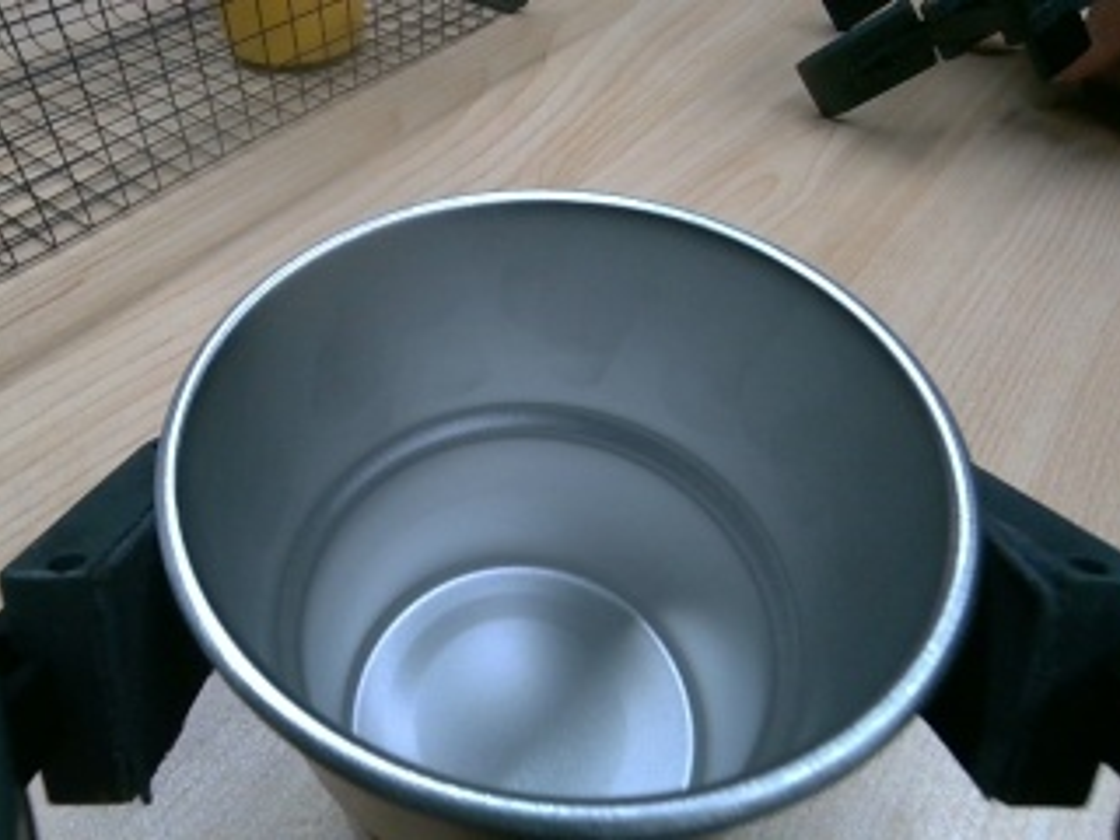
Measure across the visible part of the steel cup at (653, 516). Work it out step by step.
Actual span ≈ 6.6 cm
Opposite edges: (159, 516), (978, 516)
Span in the image = 978 - 159 = 819 px
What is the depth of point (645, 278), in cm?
8.9
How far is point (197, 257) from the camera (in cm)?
23.2
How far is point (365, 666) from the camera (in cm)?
11.7
